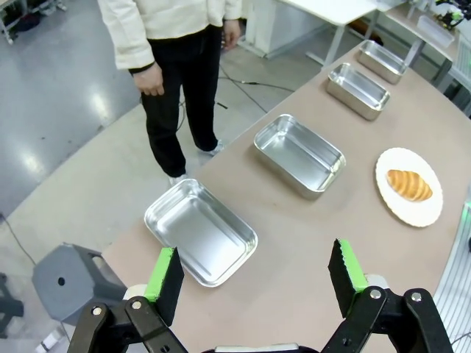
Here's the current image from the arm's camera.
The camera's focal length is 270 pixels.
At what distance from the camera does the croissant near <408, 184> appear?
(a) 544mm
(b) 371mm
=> a
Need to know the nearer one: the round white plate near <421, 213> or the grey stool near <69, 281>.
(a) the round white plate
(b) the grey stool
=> a
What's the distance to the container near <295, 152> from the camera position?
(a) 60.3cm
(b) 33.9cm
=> a
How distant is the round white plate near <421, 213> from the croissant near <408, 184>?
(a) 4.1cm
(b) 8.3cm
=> b
